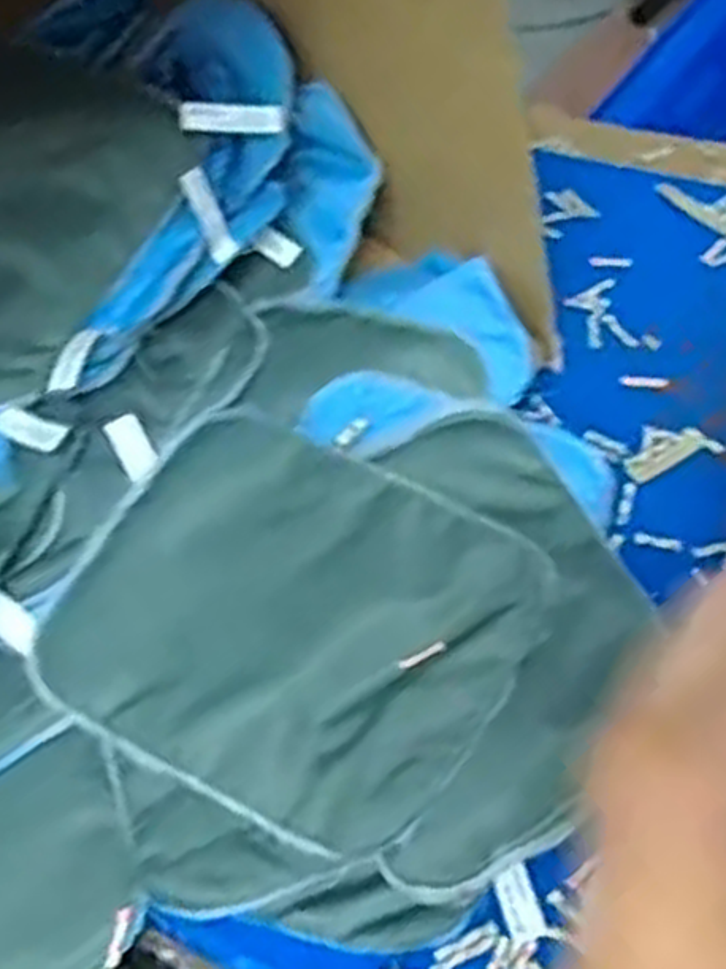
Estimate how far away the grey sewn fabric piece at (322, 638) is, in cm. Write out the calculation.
Edge pixels: (111, 527), (484, 730)
True span ≈ 20.8 cm
Span in pixels = √((484 − 111)² + (730 − 527)²) = 425 px
Focal length ≈ 1150 px
Distance = focal length × true span ÷ span in pixels = 1150 × 20.8 ÷ 425 = 56.3 cm
